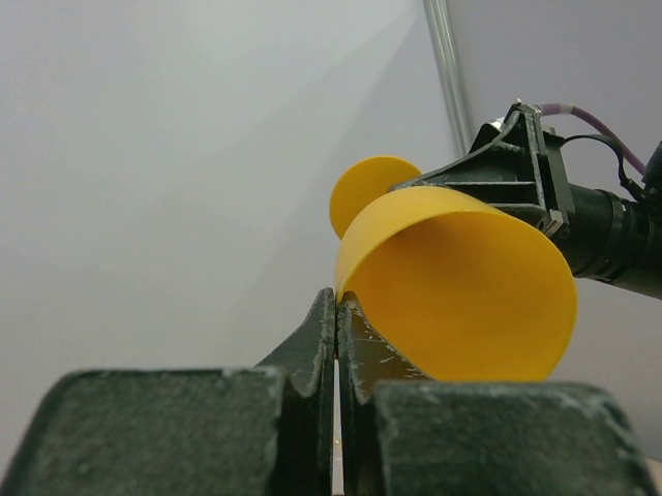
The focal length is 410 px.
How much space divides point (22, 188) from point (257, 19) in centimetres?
43.7

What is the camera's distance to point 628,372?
0.704 metres

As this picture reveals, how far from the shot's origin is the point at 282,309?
2.176 feet

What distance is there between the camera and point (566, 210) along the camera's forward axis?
0.731 feet

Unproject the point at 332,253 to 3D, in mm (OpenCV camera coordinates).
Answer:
(-7, 9, 715)

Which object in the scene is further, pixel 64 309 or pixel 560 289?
pixel 64 309

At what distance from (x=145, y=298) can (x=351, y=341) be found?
539 mm

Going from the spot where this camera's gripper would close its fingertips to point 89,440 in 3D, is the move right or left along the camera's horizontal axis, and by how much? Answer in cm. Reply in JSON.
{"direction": "left", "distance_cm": 2.0}

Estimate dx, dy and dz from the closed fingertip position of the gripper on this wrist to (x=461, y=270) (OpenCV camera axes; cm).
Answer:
(5.7, -0.9, 3.7)

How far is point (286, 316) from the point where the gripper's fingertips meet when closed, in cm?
53.1

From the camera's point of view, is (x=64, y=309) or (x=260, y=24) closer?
(x=64, y=309)

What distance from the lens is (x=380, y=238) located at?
0.135m

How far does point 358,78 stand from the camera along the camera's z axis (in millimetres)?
765

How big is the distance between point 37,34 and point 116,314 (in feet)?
1.229

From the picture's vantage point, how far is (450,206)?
0.136 meters

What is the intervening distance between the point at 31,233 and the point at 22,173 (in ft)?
0.247

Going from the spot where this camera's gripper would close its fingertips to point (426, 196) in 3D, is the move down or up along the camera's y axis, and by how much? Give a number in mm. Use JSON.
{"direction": "up", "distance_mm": 39}

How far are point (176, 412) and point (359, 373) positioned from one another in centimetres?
4.8

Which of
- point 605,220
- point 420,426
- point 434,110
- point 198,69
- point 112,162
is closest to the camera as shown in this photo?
point 420,426

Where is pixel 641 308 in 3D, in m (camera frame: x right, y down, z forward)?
(0.507, 0.099, 0.663)

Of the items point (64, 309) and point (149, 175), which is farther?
point (149, 175)

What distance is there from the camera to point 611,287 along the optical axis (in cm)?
69.5

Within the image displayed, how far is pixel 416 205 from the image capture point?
0.145m

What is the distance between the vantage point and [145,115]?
0.572 m

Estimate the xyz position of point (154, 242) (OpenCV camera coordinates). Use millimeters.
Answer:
(-257, -9, 570)

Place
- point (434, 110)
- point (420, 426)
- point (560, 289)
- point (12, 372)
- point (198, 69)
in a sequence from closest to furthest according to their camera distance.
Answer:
point (420, 426), point (560, 289), point (12, 372), point (198, 69), point (434, 110)

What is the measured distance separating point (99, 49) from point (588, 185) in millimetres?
794
